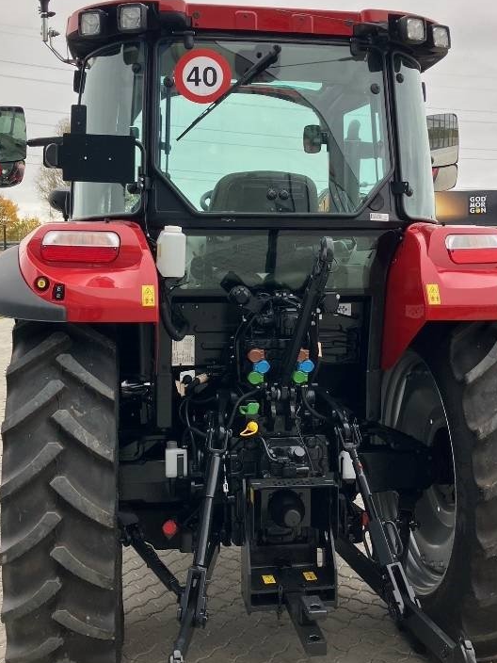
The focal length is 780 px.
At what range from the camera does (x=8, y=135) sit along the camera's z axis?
3.25 metres

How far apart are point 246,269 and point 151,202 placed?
1.55 feet

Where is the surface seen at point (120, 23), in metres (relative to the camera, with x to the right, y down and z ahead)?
(-0.49, -1.17, 2.94)

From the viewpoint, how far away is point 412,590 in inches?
114

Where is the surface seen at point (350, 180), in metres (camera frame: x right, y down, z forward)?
(0.43, -0.64, 3.29)

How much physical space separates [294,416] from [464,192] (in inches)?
1423

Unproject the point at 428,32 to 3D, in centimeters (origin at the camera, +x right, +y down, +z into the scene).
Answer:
(77, -128, 330)

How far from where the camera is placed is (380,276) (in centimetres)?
337

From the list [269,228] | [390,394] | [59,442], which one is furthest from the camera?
[390,394]

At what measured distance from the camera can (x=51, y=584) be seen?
256 cm

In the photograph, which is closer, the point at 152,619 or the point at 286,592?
the point at 286,592

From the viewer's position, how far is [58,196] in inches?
164

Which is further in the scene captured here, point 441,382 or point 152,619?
point 152,619

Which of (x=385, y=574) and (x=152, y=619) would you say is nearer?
(x=385, y=574)

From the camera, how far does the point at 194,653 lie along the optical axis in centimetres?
328

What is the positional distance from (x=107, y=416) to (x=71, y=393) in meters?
0.15

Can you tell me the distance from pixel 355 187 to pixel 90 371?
135cm

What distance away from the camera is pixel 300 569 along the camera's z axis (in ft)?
9.85

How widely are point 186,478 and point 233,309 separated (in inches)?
28.0

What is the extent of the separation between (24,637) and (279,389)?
1.27 metres

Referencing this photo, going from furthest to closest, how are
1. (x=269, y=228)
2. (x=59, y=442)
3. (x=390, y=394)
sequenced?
(x=390, y=394)
(x=269, y=228)
(x=59, y=442)

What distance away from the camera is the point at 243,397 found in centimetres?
311

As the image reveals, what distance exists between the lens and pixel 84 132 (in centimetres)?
316
